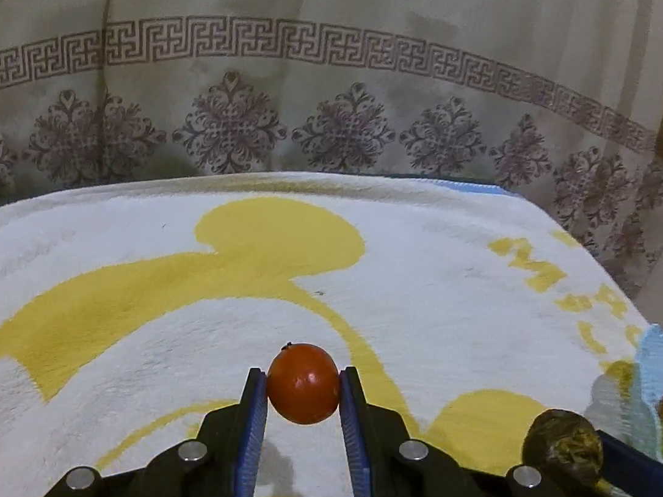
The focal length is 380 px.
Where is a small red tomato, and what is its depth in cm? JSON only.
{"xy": [301, 380], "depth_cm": 11.5}
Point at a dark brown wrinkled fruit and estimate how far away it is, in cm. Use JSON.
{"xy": [562, 441], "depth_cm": 10.8}
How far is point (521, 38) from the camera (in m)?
0.390
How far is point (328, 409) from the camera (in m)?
0.118
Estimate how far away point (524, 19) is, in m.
0.370
